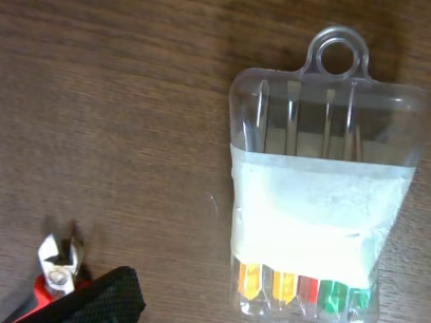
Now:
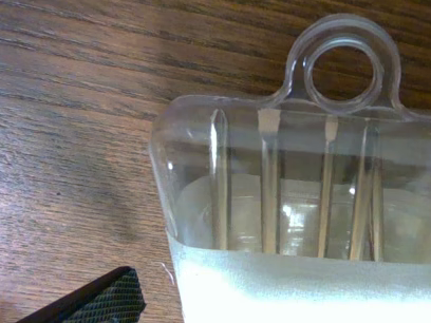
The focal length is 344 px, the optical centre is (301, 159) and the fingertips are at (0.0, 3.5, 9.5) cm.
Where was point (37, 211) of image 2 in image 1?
[133, 153]
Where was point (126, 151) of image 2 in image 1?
[198, 112]
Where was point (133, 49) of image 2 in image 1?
[212, 46]
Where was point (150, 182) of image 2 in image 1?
[211, 133]
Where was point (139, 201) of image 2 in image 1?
[202, 147]
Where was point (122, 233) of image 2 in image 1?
[186, 172]
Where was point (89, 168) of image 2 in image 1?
[172, 123]
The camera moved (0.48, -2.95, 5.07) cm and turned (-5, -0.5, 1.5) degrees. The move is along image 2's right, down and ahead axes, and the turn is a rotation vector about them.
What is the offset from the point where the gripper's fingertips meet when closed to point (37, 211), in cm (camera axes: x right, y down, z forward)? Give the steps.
Match in image 1: (133, 153)
Lens distortion: small
With the camera's turn undone = (133, 153) rotated by (5, 0.5, -1.5) degrees = (135, 127)
Shift in x = 135 - 37 = 98 px
Pixels from centre = 135 - 301 = -166 px
Depth = (focal length × move right - pixels from centre × move ahead) / shift = (344 × 0.48 - (-166) × 5.07) / 98 = (165.12 - (-841.62)) / 98 = 1006.74 / 98 = 10.3 cm
Right of the camera = (x - centre x) × depth / focal length = (37 - 301) × 10.3 / 344 = -7.9 cm
Down from the camera = (y - centre y) × depth / focal length = (211 - 159) × 10.3 / 344 = 1.6 cm
Offset = (right, down, depth) - fingertips = (-7.9, 1.6, 10.3) - (0.0, 3.5, 9.5) = (-7.9, -1.9, 0.8) cm
Would the fingertips close on that exact spot? no
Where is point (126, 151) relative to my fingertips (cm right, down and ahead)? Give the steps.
Match in image 1: (198, 112)
Lens distortion: small
With the camera's turn undone = (198, 112) rotated by (5, 0.5, -1.5) degrees = (198, 84)
Shift in x = 198 - 126 = 72 px
Pixels from centre = 198 - 301 = -103 px
Depth = (focal length × move right - pixels from centre × move ahead) / shift = (344 × 0.48 - (-103) × 5.07) / 72 = (165.12 - (-522.21)) / 72 = 687.33 / 72 = 9.5 cm
Right of the camera = (x - centre x) × depth / focal length = (126 - 301) × 9.5 / 344 = -4.8 cm
Down from the camera = (y - centre y) × depth / focal length = (151 - 159) × 9.5 / 344 = -0.2 cm
Offset = (right, down, depth) - fingertips = (-4.8, -0.2, 9.5) - (0.0, 3.5, 9.5) = (-4.8, -3.7, 0.0) cm
Would the fingertips close on that exact spot? no
